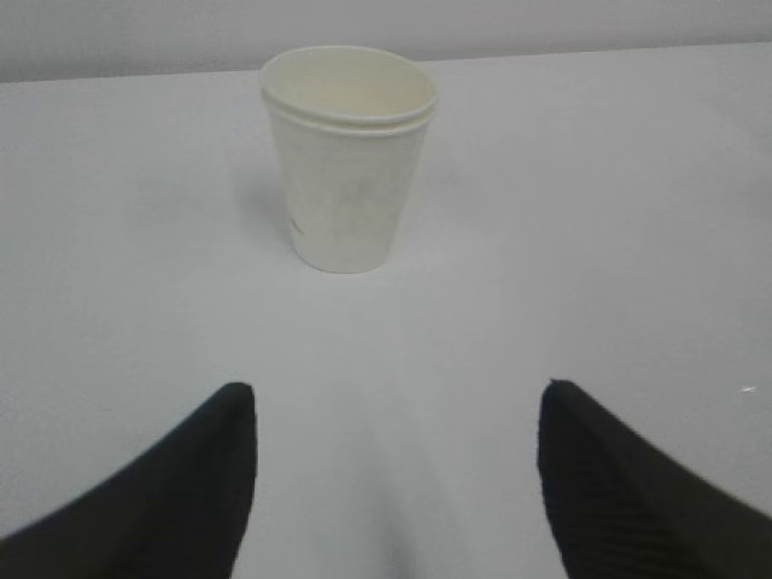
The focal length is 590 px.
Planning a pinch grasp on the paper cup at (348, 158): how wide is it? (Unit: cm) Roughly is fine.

6 centimeters.

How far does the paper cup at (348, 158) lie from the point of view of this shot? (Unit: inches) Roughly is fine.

10 inches.

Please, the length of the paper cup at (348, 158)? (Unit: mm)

107 millimeters.

